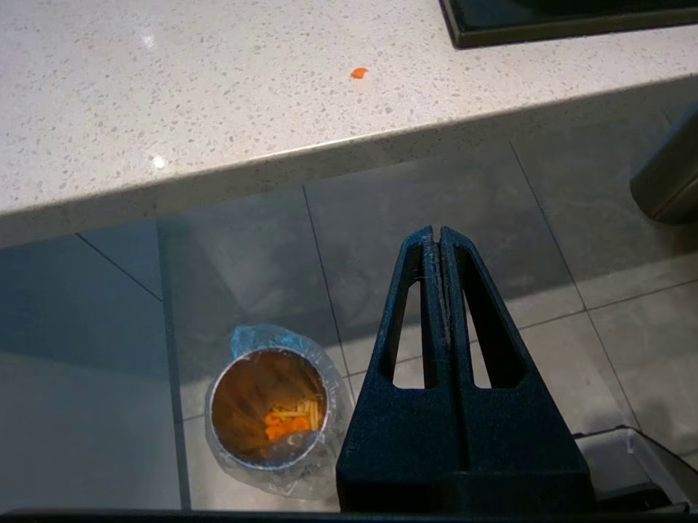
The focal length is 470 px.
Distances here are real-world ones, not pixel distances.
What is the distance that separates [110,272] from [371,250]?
582 millimetres

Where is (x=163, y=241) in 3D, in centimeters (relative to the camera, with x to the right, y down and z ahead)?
(-46.4, -5.0, 124.3)

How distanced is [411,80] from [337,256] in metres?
0.87

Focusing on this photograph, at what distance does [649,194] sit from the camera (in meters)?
1.19

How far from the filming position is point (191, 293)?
1183mm

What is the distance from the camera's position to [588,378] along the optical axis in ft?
3.45

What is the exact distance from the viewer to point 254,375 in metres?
0.88

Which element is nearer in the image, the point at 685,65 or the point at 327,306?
the point at 685,65

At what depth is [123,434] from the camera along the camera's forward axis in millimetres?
767

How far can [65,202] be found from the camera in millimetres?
317

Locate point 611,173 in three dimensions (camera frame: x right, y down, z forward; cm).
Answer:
(73.3, -24.9, 127.6)

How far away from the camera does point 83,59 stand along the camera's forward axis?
1.194 feet

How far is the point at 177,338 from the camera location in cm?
114.0

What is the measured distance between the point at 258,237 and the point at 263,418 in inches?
18.01

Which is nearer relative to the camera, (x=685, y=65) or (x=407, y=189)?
(x=685, y=65)

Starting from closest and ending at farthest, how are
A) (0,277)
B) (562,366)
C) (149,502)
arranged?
(0,277)
(149,502)
(562,366)

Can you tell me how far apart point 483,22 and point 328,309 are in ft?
2.84

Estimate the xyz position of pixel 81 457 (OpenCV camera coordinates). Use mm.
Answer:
(-345, 255, 645)

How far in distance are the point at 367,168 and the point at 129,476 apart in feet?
2.17

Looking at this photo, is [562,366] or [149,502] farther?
[562,366]

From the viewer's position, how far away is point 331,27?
37.3 cm

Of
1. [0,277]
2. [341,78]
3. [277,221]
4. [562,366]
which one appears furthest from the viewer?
[277,221]

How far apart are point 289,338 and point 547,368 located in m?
0.61
